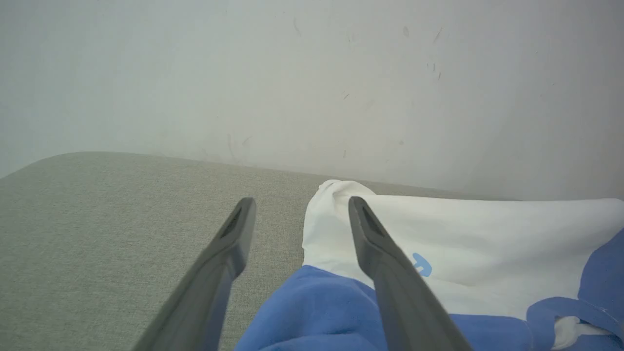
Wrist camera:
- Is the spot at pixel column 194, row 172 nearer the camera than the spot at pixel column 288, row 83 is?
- yes
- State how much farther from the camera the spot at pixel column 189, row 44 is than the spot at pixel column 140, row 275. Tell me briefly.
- Looks like 9.8 inches.
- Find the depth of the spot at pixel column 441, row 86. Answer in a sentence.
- The spot at pixel column 441, row 86 sits about 19.9 inches away.
